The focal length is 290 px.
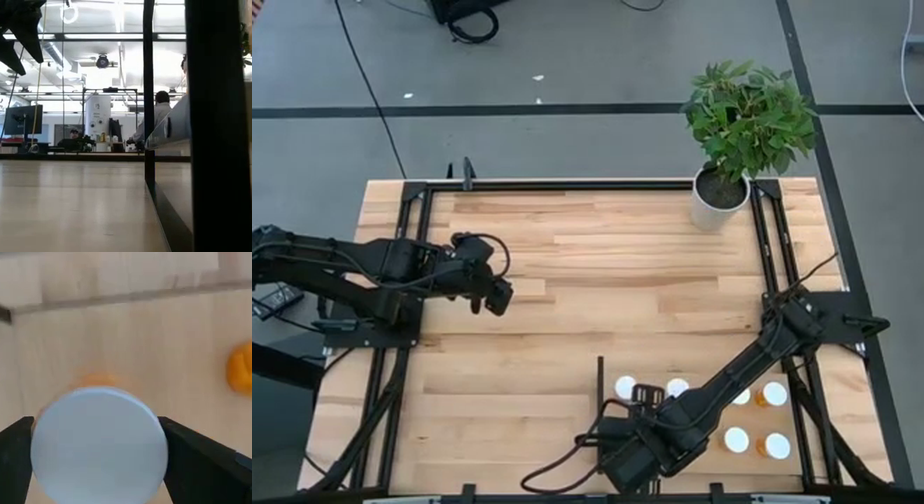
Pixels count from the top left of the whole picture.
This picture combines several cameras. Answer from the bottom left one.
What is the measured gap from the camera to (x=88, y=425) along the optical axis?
8.9 cm

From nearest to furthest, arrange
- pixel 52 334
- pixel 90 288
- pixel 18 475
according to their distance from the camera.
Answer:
pixel 18 475 → pixel 52 334 → pixel 90 288

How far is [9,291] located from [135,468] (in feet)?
0.576

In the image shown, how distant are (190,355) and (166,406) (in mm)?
36

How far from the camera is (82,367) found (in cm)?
18.3

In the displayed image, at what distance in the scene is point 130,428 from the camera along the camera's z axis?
92 millimetres

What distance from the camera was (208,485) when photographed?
7.6 centimetres

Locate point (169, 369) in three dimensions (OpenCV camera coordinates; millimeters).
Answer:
(27, -6, 190)

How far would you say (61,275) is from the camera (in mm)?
212

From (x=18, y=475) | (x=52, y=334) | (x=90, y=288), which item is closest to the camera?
(x=18, y=475)

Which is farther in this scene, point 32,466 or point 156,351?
point 156,351

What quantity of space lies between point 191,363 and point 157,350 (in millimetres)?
23

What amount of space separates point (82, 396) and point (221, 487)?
4.4 centimetres

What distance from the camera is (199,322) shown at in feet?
0.616

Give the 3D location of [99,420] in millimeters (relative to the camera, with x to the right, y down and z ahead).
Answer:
(-9, 13, 90)

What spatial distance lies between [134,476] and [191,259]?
0.183m

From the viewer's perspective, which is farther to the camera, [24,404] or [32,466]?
[24,404]

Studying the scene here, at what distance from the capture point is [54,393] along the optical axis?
0.184 meters

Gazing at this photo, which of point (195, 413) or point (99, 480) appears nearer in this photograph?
point (99, 480)

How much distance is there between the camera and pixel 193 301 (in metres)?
0.185

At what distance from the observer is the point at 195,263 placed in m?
0.225

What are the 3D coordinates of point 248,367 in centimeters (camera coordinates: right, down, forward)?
(7.0, -0.6, 18.3)
